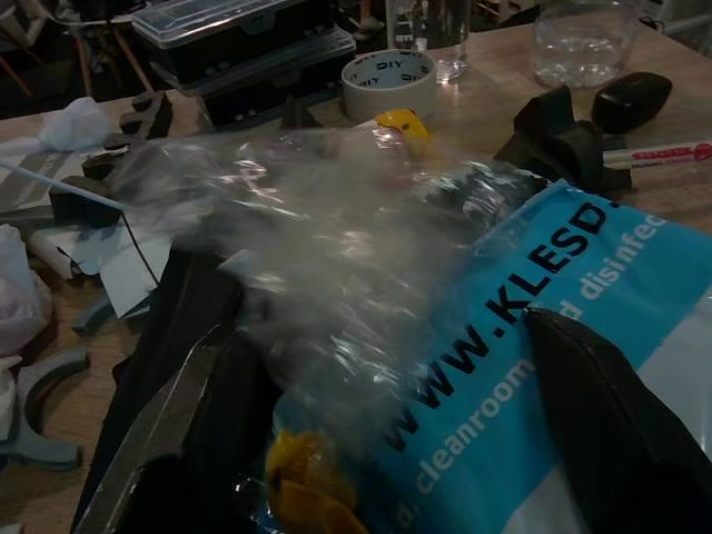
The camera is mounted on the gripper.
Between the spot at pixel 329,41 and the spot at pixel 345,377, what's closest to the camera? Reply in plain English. Of the spot at pixel 345,377 and the spot at pixel 329,41, the one nearer the lens is the spot at pixel 345,377.
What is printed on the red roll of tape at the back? The roll of tape is actually white or cream, not red, and it has "DIY" printed on it.
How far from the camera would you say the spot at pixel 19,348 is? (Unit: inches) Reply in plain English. From where the picture was taken, the spot at pixel 19,348 is about 10.1 inches away.
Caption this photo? Dark gripper jaws reach over a cluttered wooden table with crinkled clear plastic and a blue-and-white packet.
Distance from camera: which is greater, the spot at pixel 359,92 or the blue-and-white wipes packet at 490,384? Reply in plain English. Depth comparison of the spot at pixel 359,92 and the blue-and-white wipes packet at 490,384: the farther is the spot at pixel 359,92.
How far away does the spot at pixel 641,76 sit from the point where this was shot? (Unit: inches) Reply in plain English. The spot at pixel 641,76 has a depth from the camera of 14.9 inches.
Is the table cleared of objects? No, the table is cluttered with many items.
